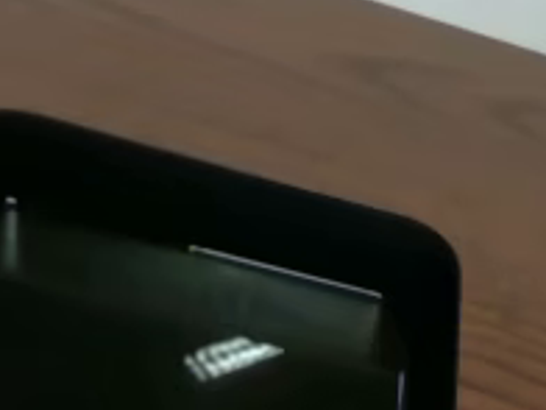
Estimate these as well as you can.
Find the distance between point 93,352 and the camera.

The camera is 31.5 cm from point 93,352.

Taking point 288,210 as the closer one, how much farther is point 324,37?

Approximately 19.0 cm.

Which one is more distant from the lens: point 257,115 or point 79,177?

Point 257,115 is farther.

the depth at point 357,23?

55.5 cm, roughly.

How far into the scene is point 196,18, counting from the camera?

51.6 cm or so.

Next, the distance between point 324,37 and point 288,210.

Around 21.6 cm.

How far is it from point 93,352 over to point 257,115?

I'd say 17.3 cm.

